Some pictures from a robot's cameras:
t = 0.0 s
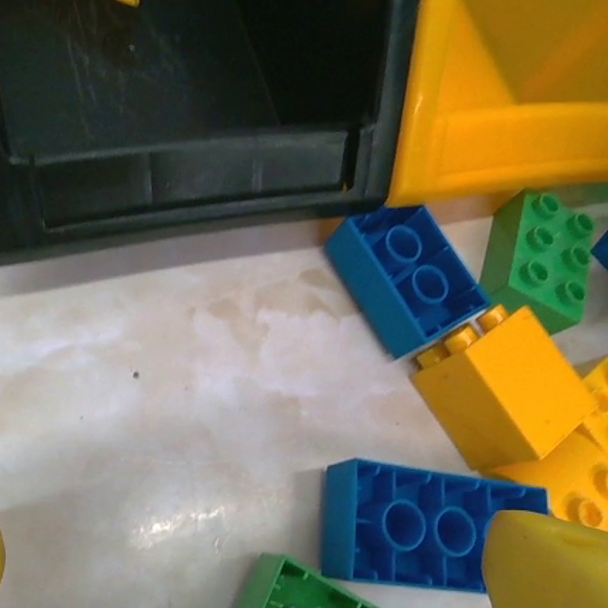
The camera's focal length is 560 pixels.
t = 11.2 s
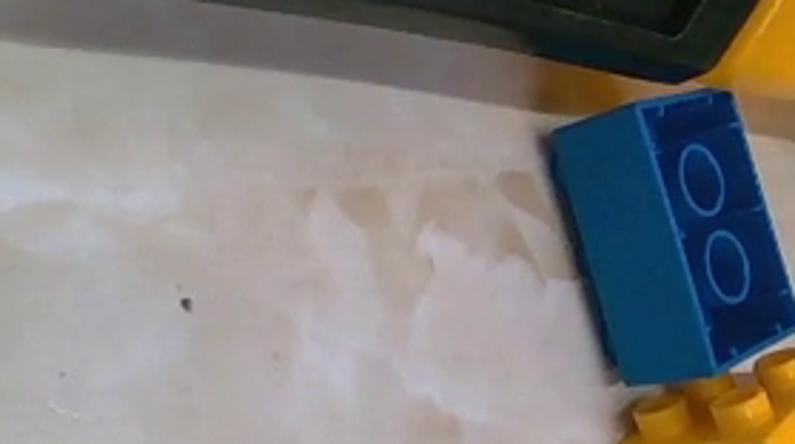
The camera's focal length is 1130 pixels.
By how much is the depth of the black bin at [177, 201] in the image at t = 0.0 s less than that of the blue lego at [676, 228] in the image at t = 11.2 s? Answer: 3.2 cm
